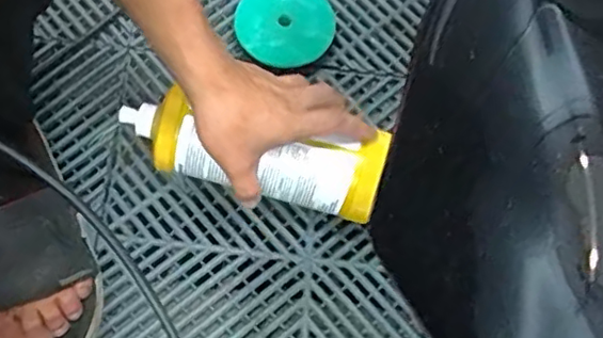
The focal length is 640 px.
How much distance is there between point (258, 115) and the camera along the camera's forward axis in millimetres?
493

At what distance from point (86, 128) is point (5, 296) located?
21.2 cm

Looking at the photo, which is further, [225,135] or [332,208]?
[332,208]

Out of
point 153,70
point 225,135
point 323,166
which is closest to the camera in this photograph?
point 225,135

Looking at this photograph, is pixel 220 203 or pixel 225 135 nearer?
pixel 225 135

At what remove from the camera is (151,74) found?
2.117 feet

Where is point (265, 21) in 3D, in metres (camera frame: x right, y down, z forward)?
(-0.041, -0.150, 0.668)

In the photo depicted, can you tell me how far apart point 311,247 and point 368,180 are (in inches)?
3.60

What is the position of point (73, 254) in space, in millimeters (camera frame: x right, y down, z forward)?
(-193, 72, 512)

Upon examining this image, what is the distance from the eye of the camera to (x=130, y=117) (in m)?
0.580

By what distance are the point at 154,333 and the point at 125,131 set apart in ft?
0.672

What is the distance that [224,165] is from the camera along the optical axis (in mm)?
505

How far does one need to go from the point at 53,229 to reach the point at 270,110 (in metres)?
0.204

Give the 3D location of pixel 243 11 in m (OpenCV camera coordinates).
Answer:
(-0.063, -0.163, 0.673)

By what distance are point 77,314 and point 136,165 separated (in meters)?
0.165

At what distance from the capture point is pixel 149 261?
582 millimetres

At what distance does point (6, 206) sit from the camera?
1.576 ft

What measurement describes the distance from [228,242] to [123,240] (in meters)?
0.101

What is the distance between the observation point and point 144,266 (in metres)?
0.581

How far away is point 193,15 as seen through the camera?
447mm

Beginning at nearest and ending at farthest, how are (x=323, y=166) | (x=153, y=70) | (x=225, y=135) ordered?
(x=225, y=135), (x=323, y=166), (x=153, y=70)

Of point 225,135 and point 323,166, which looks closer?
point 225,135

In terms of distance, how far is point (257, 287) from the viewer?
23.11 inches
